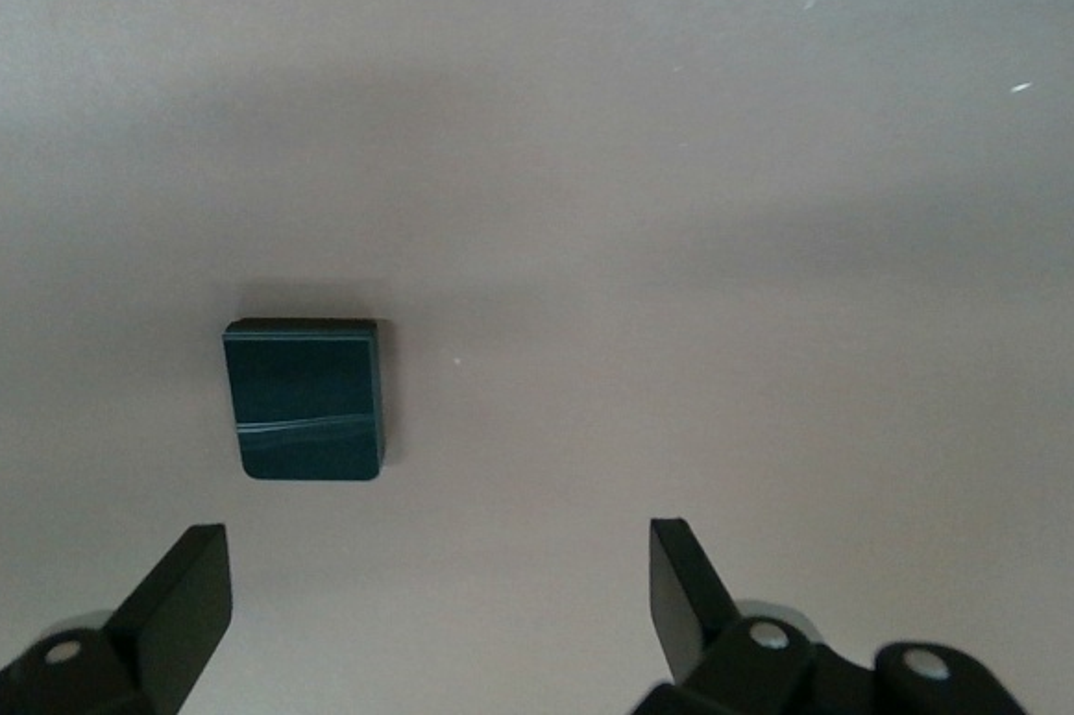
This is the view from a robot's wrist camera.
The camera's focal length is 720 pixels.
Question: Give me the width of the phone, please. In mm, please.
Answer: 71 millimeters.

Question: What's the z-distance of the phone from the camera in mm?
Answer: 340 millimeters.

